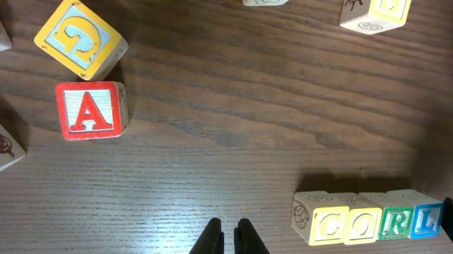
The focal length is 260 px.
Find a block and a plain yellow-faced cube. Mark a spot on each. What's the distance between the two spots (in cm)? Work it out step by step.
Block: pixel (77, 38), depth ~ 12.7 cm
Plain yellow-faced cube: pixel (372, 16), depth ~ 16.4 cm
Gap across the image ~ 17.1 cm
Depth gap = 16.4 - 12.7 = 3.7 cm
Distance = sqrt(gap across the image**2 + depth gap**2) = sqrt(17.1**2 + 3.7**2) = 17.5 cm
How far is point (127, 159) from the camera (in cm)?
17.4
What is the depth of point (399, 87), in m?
0.214
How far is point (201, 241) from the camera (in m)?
0.074
